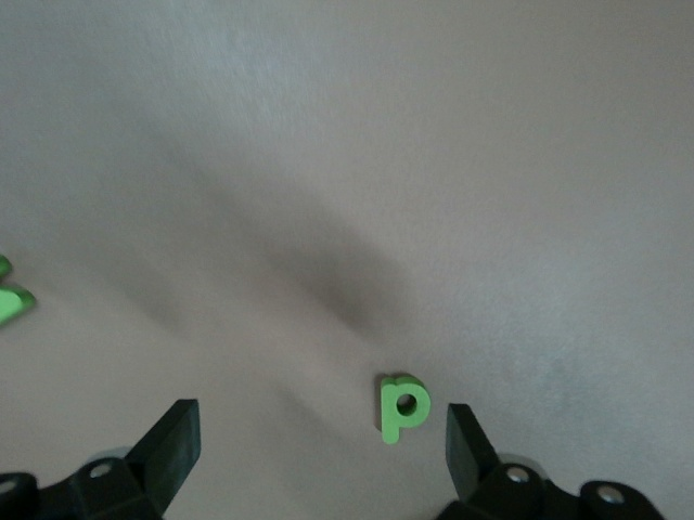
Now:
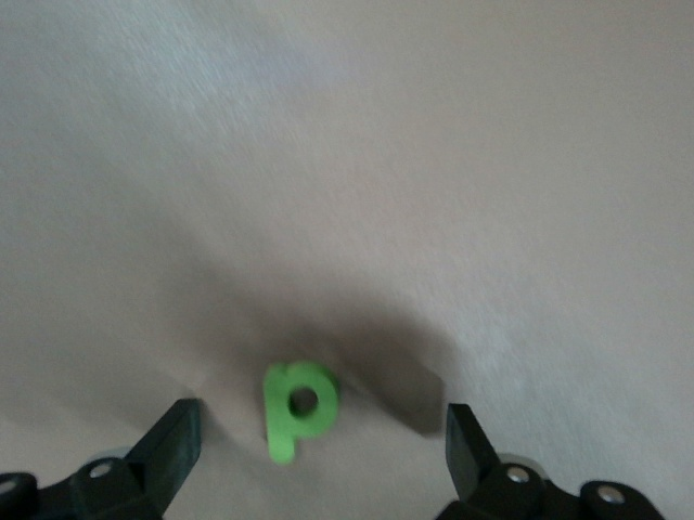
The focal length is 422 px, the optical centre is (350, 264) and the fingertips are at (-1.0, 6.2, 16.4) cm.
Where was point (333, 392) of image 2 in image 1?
[428, 399]
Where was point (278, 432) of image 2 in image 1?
[388, 424]
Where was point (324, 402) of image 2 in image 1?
[421, 405]
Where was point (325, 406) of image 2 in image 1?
[421, 407]
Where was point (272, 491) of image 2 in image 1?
[381, 463]
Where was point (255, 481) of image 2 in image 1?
[369, 456]
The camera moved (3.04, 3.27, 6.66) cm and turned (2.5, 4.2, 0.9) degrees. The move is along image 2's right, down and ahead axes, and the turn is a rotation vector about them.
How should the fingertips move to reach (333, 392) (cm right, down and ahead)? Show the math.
Match in image 1: (428, 399)
Lens distortion: small
Without the rotation = (428, 399) rotated by (-2.5, -4.2, -0.9) degrees = (400, 417)
Parallax in x = 400 - 333 = 67 px
Pixels from centre = 400 - 350 = 50 px
Depth = (focal length * move right - pixels from centre * move ahead) / parallax = (422 * 3.04 - 50 * 6.66) / 67 = (1282.88 - 333) / 67 = 949.88 / 67 = 14.2 cm
Right of the camera = (x - centre x) * depth / focal length = (333 - 350) * 14.2 / 422 = -0.6 cm
Down from the camera = (y - centre y) * depth / focal length = (392 - 264) * 14.2 / 422 = 4.3 cm
From the fingertips = (right, down, depth) - fingertips = (-0.6, 4.3, 14.2) - (-1.0, 6.2, 16.4) = (0.4, -1.9, -2.2) cm
Would the fingertips close on that exact spot? no
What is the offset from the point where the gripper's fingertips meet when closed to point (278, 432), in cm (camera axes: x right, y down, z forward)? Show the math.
Match in image 1: (388, 424)
Lens distortion: small
Without the rotation = (388, 424) rotated by (-2.5, -4.2, -0.9) degrees = (360, 444)
Parallax in x = 360 - 278 = 82 px
Pixels from centre = 360 - 350 = 10 px
Depth = (focal length * move right - pixels from centre * move ahead) / parallax = (422 * 3.04 - 10 * 6.66) / 82 = (1282.88 - 66.6) / 82 = 1216.28 / 82 = 14.8 cm
Right of the camera = (x - centre x) * depth / focal length = (278 - 350) * 14.8 / 422 = -2.5 cm
Down from the camera = (y - centre y) * depth / focal length = (432 - 264) * 14.8 / 422 = 5.9 cm
From the fingertips = (right, down, depth) - fingertips = (-2.5, 5.9, 14.8) - (-1.0, 6.2, 16.4) = (-1.5, -0.3, -1.6) cm
Would the fingertips close on that exact spot? yes
